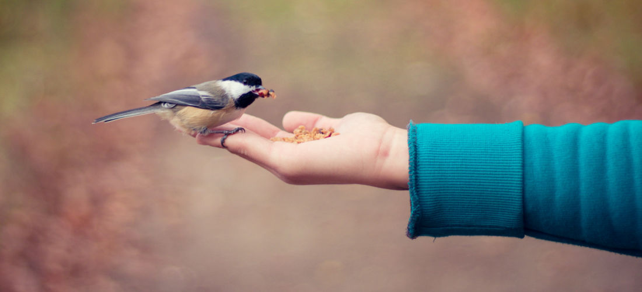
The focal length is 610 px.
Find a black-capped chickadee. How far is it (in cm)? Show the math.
Location: (203, 104)
Edge pixels: (93, 122), (273, 91)
Size in pixels = √((273 − 93)² + (122 − 91)²) = 183 px
Physical size ≈ 12.5 cm
Depth = focal length × physical size ÷ size in pixels = 610 × 12.5 ÷ 183 = 41.7 cm
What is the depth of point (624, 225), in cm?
32.4
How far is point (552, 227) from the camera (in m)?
0.335
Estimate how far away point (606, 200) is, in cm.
32.4
